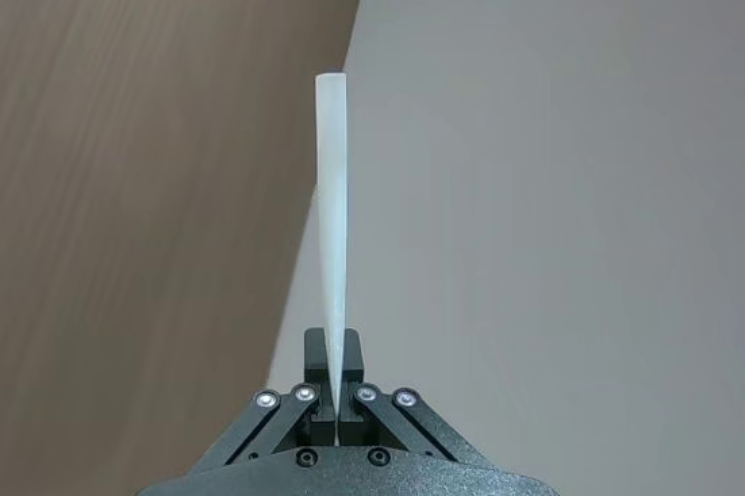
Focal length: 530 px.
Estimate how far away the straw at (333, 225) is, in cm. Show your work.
Physical span ≈ 9.7 cm
Endpoints: (330, 73), (338, 404)
Apparent span = √((338 − 330)² + (404 − 73)²) = 331 px
Distance from the camera = focal length × physical span ÷ apparent span = 530 × 9.7 ÷ 331 = 15.5 cm
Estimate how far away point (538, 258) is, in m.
0.514
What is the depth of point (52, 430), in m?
0.399
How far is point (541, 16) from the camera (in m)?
0.606
